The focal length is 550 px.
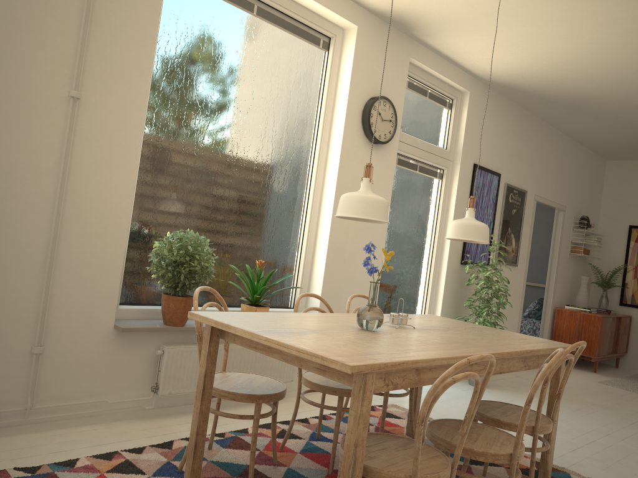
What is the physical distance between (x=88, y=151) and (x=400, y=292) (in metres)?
3.03

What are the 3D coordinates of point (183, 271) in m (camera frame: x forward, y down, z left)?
(3.03, 0.20, 0.74)

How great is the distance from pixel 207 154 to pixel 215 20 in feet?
2.73

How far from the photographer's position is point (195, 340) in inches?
131

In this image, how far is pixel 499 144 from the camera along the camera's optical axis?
18.9 feet

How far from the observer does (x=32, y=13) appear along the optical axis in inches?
100

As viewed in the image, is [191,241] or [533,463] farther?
[191,241]

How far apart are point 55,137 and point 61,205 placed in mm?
331

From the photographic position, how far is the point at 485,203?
18.4 feet

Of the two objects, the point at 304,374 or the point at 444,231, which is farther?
the point at 444,231

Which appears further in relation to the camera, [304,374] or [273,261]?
[273,261]

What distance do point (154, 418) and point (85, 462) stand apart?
2.27ft

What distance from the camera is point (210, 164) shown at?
3.50 metres

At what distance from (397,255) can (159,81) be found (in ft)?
8.39

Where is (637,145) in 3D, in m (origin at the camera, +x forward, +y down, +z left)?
(6.97, -1.13, -4.01)

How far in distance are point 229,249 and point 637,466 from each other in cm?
291

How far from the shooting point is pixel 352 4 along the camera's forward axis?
13.2 ft

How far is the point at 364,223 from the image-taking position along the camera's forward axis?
434 cm

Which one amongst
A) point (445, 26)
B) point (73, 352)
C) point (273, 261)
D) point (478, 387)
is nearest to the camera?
point (478, 387)

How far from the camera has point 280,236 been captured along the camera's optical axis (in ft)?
13.0

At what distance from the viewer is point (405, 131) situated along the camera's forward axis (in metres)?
4.80

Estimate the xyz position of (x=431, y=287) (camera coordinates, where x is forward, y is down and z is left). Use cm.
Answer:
(524, 50, -107)

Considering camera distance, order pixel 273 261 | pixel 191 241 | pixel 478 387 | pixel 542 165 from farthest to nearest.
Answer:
pixel 542 165, pixel 273 261, pixel 191 241, pixel 478 387
